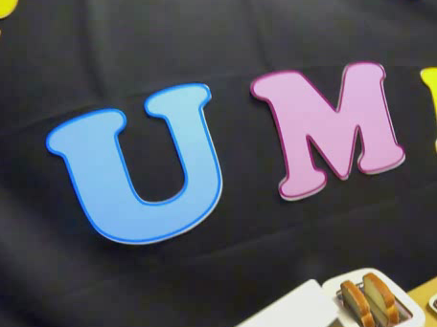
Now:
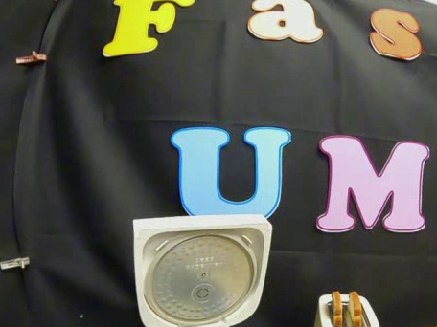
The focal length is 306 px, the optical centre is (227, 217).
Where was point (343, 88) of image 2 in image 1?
[255, 15]
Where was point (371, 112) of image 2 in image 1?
[303, 37]
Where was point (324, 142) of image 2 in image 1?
[256, 86]
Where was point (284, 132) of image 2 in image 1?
[198, 87]
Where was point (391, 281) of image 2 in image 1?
[384, 233]
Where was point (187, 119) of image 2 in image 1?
[61, 110]
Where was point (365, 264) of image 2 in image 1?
[350, 223]
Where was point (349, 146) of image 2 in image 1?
[289, 83]
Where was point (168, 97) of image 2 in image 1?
[29, 92]
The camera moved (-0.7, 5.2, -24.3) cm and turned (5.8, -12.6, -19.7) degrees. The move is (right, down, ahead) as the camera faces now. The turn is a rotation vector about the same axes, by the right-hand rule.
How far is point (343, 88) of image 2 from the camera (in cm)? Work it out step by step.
In image 1: (255, 15)
Lens distortion: too large to triangulate
Estimated depth ~ 76.9 cm
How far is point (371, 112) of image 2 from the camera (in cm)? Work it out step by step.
In image 1: (303, 37)
Lens distortion: too large to triangulate
Estimated depth ~ 77.0 cm
